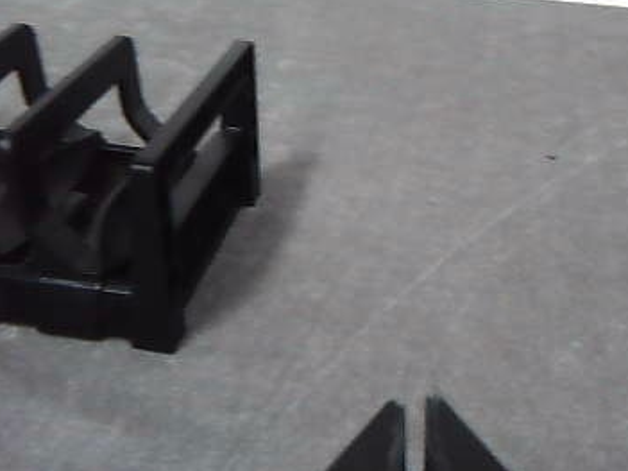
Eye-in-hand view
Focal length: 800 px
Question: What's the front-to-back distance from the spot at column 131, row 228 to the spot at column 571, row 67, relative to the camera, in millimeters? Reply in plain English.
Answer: 269 mm behind.

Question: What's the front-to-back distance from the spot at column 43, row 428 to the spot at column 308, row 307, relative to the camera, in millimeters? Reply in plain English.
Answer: 51 mm behind.

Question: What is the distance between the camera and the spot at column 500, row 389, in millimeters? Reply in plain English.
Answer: 289 mm, roughly.

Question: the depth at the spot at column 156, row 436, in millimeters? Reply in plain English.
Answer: It's about 273 mm away.

